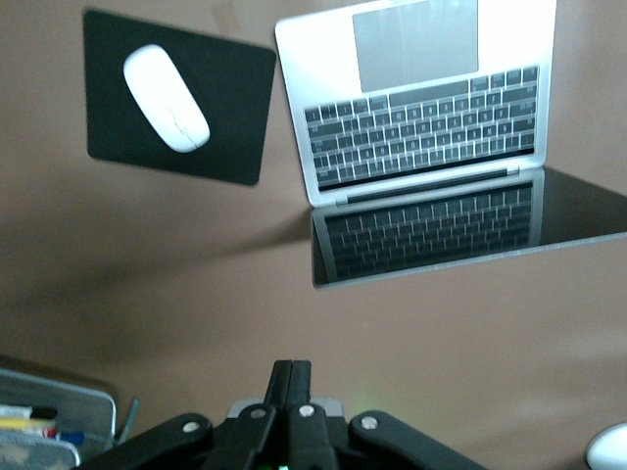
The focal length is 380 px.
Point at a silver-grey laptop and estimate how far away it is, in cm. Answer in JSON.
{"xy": [423, 93], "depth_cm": 43.5}
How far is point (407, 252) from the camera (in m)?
0.33
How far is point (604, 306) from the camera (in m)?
0.57
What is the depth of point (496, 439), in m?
0.68
